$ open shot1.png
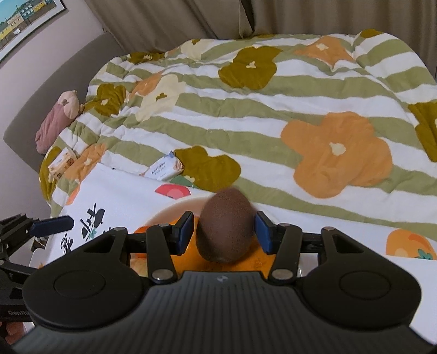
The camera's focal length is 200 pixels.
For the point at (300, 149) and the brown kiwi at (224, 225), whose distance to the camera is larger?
the point at (300, 149)

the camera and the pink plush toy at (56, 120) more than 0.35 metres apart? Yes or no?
yes

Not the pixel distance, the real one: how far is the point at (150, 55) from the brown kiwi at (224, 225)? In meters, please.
1.473 metres

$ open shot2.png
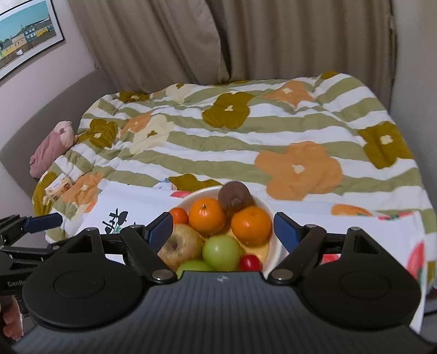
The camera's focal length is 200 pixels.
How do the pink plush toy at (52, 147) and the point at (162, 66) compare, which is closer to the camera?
the pink plush toy at (52, 147)

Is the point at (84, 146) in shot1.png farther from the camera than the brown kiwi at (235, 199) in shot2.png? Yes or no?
yes

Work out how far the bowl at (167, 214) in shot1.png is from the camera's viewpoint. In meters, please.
0.221 metres

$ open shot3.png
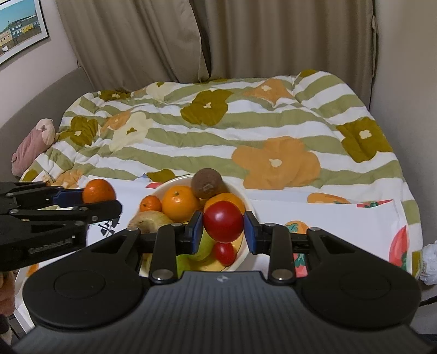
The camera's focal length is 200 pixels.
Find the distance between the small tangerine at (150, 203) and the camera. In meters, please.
0.301 metres

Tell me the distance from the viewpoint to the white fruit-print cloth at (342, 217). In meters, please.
0.274 metres

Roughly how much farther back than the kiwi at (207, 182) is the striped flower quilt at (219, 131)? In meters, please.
0.520 metres

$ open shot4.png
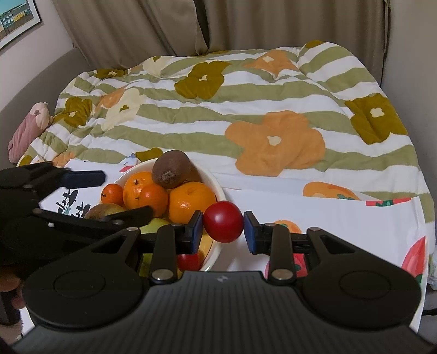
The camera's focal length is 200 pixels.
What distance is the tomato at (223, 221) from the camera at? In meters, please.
0.130 metres

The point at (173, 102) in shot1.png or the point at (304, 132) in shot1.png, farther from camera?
the point at (173, 102) in shot1.png

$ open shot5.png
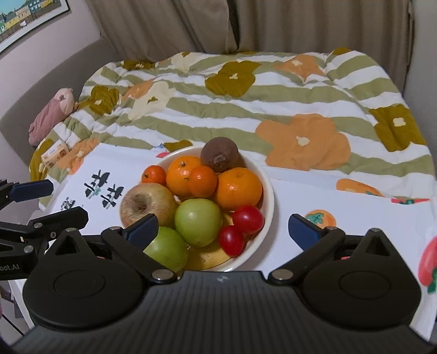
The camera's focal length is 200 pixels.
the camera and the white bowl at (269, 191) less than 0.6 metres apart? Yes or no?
yes

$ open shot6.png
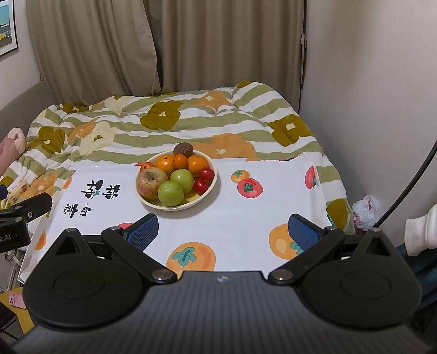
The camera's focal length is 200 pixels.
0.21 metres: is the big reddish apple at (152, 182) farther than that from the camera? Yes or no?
yes

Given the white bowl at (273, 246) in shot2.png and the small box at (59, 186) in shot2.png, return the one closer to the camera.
the white bowl

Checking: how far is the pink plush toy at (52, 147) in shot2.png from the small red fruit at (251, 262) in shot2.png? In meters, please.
1.211 metres

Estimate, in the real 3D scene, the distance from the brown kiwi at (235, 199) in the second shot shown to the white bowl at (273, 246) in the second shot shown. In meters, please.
0.088 metres

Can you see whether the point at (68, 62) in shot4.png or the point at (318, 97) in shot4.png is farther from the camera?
the point at (68, 62) in shot4.png

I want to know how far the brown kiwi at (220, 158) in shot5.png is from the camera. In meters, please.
0.234 metres

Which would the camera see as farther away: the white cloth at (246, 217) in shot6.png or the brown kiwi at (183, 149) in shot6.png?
the brown kiwi

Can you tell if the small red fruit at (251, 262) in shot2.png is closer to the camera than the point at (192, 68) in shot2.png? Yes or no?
yes

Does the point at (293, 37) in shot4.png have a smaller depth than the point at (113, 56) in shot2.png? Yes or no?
yes

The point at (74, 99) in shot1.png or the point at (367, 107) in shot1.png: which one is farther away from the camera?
the point at (74, 99) in shot1.png

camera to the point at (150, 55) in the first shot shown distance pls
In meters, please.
1.226 metres

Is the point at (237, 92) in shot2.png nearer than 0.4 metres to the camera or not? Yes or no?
no

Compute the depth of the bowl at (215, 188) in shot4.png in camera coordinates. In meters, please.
0.233 metres

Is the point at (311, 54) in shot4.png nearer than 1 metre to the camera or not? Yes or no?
yes

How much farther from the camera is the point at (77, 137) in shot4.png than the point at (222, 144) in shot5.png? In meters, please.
0.592 metres

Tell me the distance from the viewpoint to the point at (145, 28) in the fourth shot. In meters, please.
0.988 metres

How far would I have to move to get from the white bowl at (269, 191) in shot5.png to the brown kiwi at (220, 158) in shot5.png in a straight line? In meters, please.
0.069 metres

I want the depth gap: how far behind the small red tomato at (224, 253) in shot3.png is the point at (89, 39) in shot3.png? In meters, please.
0.845 metres

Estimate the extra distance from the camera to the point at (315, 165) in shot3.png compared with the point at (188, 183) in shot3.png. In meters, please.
0.221 metres

